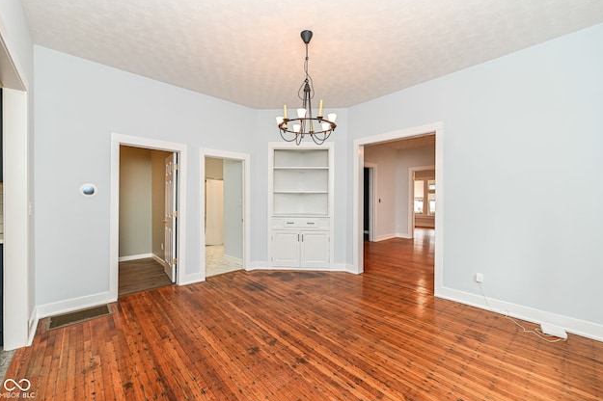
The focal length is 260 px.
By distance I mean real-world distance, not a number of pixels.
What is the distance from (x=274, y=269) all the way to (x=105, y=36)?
12.9ft

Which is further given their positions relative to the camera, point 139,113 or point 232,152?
point 232,152

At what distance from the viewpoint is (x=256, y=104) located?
456 centimetres

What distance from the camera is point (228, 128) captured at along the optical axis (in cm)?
445

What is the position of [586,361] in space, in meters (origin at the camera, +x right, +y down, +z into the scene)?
(2.36, 1.34, 2.18)

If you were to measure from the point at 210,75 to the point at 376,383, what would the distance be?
3869mm

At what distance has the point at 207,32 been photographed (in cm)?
259

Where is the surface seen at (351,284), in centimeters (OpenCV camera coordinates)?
(77, 130, 401)

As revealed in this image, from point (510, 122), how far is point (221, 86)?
12.4 feet

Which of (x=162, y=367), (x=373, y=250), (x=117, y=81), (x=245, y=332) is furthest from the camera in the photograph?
(x=373, y=250)

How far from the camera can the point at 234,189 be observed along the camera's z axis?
524 centimetres

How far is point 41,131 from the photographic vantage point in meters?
2.84

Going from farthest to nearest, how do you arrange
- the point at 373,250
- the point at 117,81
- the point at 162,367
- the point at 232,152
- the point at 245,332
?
the point at 373,250, the point at 232,152, the point at 117,81, the point at 245,332, the point at 162,367

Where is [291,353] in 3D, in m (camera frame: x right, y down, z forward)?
(-0.08, 1.32, 2.25)

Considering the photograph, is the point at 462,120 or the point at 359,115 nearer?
the point at 462,120

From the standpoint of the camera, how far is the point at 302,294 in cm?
360

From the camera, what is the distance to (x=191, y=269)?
158 inches

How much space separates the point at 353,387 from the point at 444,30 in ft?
10.7

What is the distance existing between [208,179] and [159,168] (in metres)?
1.71

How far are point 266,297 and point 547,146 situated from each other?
3689 millimetres

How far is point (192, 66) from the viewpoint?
3.29 meters

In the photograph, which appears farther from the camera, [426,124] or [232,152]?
[232,152]

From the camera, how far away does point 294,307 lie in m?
3.19
